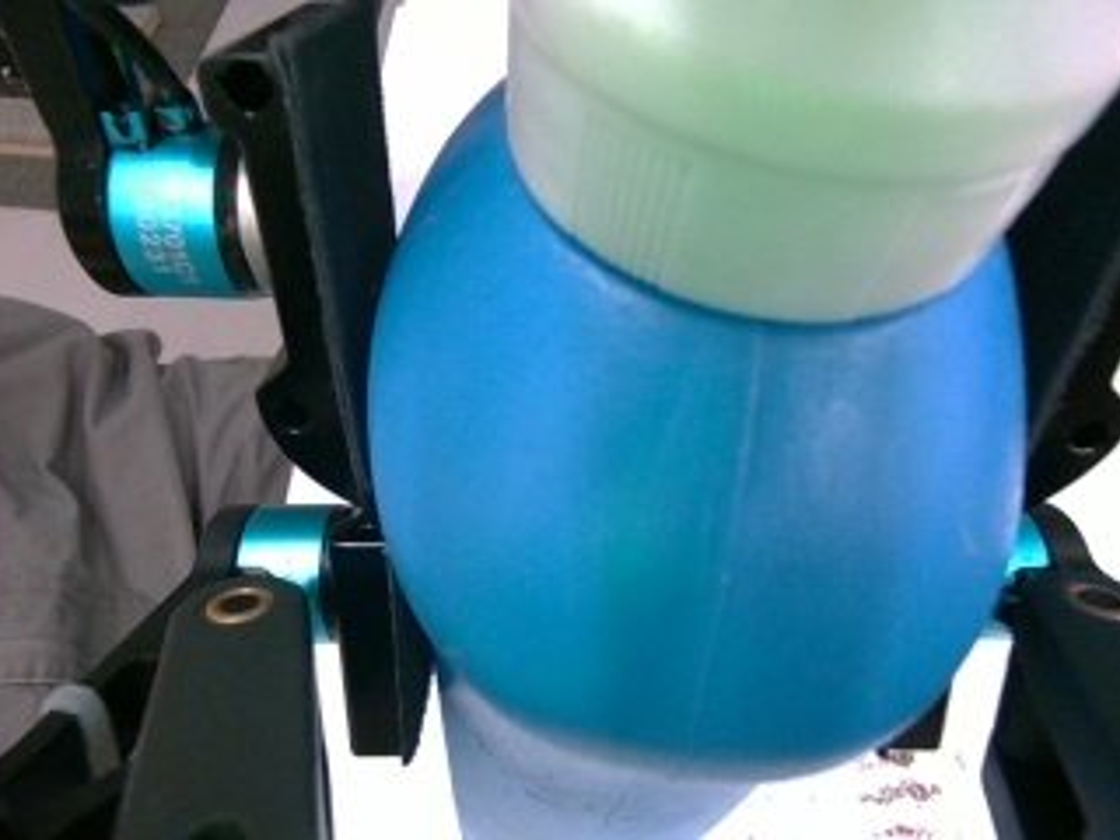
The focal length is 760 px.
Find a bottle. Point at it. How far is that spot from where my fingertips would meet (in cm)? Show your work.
Where the fingertips would meet: at (598, 463), depth ≈ 11.2 cm
Bottle: at (694, 369), depth ≈ 4.5 cm
Ahead = object depth - fingertip depth = 4.5 - 11.2 = -6.7 cm
Right of the fingertips ≈ 0.0 cm
Down from the fingertips ≈ -0.9 cm
Distance = √(ahead² + right² + down²) = √((-6.7)² + 0.0² + (-0.9)²) = 6.8 cm
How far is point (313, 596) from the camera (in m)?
0.078
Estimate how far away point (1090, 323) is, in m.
0.059
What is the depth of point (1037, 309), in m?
0.061
